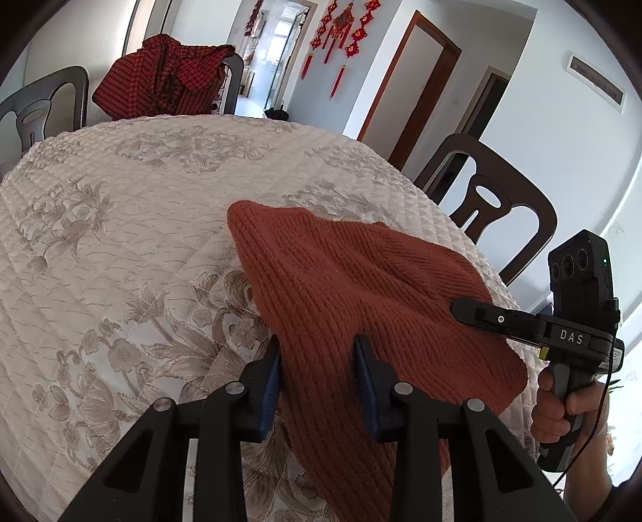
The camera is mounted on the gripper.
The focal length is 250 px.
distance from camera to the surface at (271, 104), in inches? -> Depth: 108.9 inches.
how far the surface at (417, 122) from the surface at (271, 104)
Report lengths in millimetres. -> About 1939 millimetres.
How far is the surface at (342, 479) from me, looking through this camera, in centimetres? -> The depth is 8.0 centimetres.
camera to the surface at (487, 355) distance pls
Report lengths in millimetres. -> Roughly 121 millimetres from the viewpoint.
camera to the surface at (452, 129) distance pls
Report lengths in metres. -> 2.022 metres, roughly.
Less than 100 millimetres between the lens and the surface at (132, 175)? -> no
